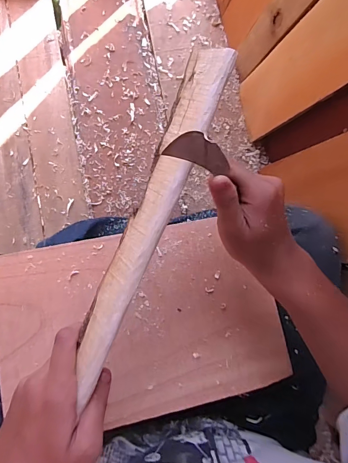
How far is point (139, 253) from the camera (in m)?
0.253
